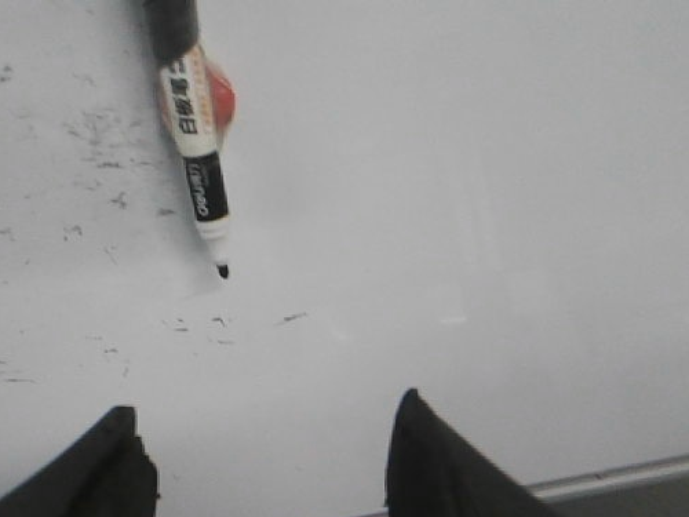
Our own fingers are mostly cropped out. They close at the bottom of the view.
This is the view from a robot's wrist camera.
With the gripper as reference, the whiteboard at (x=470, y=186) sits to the right.
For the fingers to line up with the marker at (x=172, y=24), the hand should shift 3.2 centimeters left.
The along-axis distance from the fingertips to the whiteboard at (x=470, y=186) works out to 20.5 centimeters.
